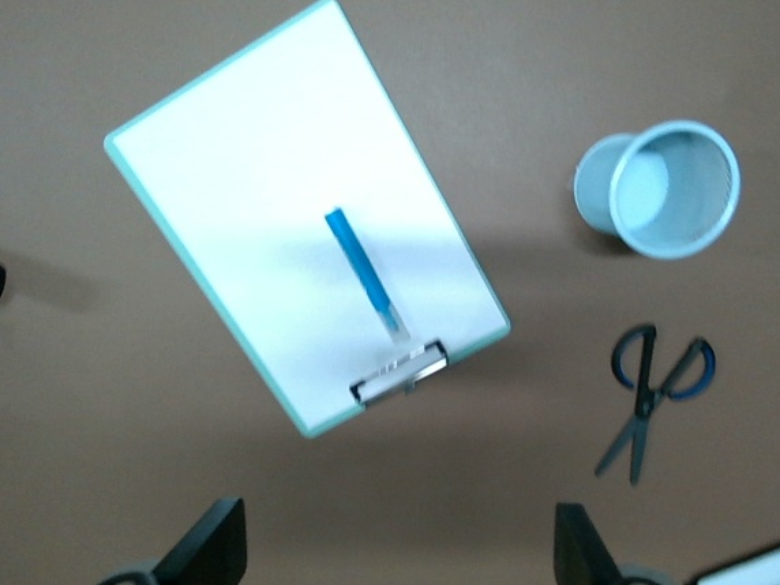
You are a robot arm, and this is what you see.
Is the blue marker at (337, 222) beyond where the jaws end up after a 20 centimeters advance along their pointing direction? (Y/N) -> Y.
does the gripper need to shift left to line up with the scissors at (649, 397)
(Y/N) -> N.
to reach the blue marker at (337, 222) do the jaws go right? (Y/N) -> N.
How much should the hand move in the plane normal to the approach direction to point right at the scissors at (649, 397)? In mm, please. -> 213 millimeters to the right and 48 millimeters down.
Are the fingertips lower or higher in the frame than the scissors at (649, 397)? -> Lower.
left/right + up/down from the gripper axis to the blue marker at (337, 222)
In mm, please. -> 71 millimeters to the left and 111 millimeters up.
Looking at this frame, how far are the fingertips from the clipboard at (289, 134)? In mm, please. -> 360 millimeters.
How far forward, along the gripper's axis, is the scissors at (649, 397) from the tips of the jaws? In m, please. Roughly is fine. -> 0.33 meters.
